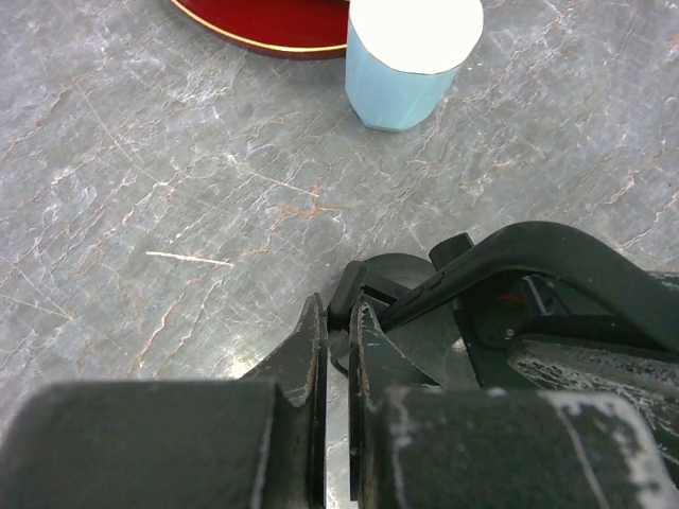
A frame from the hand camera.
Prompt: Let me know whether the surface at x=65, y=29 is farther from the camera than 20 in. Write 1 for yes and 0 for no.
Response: 0

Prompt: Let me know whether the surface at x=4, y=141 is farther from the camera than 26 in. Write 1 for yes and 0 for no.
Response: 0

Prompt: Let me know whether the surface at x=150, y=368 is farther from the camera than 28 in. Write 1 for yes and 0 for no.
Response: 0

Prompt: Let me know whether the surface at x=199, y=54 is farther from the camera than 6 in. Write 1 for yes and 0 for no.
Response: 1

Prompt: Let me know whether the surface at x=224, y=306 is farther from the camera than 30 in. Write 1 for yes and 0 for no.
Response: 0

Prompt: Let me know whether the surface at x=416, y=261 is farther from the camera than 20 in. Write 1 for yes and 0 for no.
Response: 0

